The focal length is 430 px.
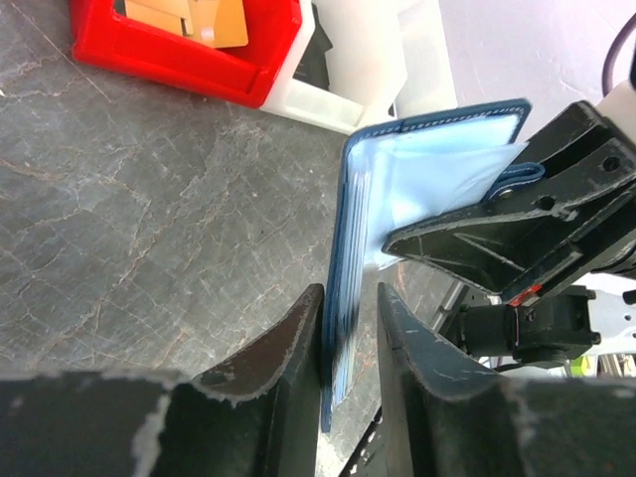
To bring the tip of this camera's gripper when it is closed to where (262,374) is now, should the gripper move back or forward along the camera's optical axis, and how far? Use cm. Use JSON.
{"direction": "back", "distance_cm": 7.0}

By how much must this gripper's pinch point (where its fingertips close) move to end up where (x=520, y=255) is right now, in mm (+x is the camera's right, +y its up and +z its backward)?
(98, 10, -75)

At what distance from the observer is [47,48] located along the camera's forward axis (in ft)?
0.799

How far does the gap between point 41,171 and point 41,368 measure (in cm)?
9.7

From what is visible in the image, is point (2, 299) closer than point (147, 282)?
Yes

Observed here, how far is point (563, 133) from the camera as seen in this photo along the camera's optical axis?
0.673 feet

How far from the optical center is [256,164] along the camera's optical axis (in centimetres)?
33.8

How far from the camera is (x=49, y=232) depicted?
228mm

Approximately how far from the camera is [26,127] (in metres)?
0.229

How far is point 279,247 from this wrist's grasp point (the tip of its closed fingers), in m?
0.194

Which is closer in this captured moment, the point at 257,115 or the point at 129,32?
the point at 129,32

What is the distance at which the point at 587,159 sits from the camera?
0.193m

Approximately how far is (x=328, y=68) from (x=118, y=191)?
9.53 inches

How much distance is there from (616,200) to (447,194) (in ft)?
0.271

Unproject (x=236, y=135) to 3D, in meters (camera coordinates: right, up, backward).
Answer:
(-0.061, 0.077, -0.329)

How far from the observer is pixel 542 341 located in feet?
1.386

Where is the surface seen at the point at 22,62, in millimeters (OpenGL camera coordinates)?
(-152, 91, -234)

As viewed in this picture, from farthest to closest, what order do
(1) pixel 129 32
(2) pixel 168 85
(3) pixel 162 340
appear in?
(2) pixel 168 85 > (3) pixel 162 340 > (1) pixel 129 32

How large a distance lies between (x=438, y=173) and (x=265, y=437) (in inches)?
5.33

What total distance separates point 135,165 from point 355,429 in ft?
0.875

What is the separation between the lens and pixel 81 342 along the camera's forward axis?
0.749ft

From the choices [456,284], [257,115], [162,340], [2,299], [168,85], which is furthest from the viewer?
[456,284]

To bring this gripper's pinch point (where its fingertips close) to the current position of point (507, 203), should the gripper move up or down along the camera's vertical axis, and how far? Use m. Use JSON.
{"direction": "up", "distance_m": 0.036}

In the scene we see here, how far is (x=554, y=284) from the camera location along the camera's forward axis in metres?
0.221

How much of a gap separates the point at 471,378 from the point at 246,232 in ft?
0.861

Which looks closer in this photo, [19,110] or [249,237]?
[19,110]

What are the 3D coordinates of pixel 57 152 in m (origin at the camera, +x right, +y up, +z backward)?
(-0.137, 0.045, -0.237)
